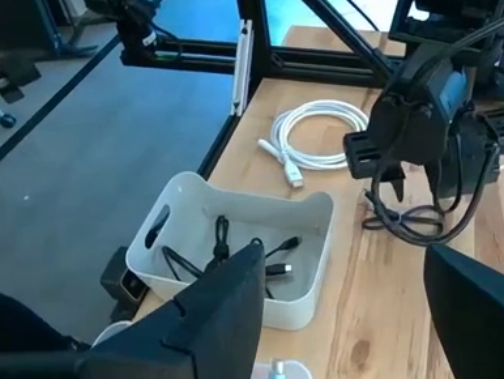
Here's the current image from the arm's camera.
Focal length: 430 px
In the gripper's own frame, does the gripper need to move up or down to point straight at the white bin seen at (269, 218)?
down

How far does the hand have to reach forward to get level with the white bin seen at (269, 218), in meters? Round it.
0.38 m

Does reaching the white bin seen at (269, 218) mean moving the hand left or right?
left

